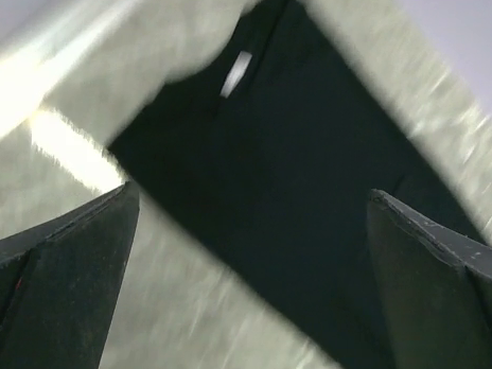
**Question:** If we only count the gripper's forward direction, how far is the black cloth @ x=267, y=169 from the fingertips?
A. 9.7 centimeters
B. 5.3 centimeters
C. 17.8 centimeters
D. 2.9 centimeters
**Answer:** C. 17.8 centimeters

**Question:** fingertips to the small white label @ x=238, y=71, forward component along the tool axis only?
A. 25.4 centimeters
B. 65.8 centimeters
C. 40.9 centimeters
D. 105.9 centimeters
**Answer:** A. 25.4 centimeters

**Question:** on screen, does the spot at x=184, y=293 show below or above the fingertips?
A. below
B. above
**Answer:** A. below

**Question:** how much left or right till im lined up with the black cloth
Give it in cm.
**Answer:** Right by 0.3 centimeters.

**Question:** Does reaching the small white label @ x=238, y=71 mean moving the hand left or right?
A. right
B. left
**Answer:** B. left

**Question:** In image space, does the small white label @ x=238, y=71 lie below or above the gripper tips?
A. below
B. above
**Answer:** B. above

